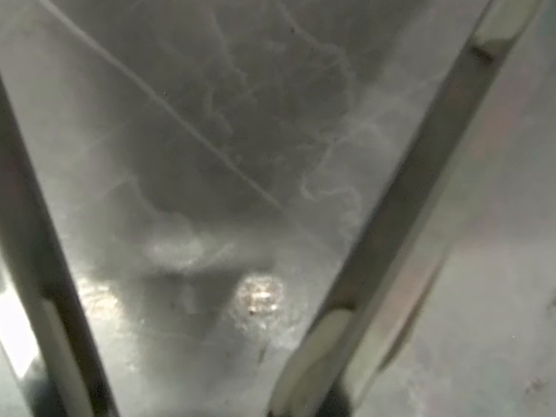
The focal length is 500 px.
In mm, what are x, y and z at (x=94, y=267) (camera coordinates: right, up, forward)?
(-44, -13, 114)

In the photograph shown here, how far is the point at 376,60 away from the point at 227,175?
40mm

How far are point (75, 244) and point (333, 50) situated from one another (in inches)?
2.79

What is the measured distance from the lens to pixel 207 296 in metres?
0.124

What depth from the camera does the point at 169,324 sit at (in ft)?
0.409

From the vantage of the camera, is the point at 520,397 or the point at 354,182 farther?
the point at 520,397

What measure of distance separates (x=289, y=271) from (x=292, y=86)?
1.69 inches

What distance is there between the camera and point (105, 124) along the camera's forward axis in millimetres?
102

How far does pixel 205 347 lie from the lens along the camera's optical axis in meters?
0.129

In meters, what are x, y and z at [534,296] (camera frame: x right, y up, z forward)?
(0.063, -0.020, 0.144)

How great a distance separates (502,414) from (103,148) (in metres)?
0.129

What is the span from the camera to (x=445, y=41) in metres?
0.112

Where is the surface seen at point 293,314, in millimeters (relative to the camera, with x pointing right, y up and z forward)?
(3, -24, 131)

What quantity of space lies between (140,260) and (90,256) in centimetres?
1.2

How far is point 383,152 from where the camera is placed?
0.119m

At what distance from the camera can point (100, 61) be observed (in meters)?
0.097

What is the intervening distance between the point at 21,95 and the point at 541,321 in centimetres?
13.9

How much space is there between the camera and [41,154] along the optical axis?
3.99 inches

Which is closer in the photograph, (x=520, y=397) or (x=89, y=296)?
(x=89, y=296)

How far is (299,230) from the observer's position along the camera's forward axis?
122 millimetres
